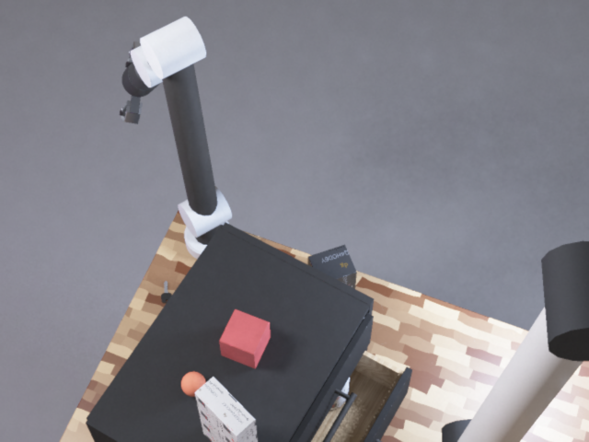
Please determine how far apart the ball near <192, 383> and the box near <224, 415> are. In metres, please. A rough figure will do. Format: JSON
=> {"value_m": 0.2}
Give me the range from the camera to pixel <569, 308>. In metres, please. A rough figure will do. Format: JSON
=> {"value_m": 1.4}
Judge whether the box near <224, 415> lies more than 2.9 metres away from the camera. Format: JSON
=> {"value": false}
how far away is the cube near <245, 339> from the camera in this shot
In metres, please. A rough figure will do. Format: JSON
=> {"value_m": 1.8}
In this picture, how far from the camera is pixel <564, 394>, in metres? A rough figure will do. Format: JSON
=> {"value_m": 2.2}
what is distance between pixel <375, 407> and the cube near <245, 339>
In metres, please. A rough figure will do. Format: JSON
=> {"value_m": 0.4}
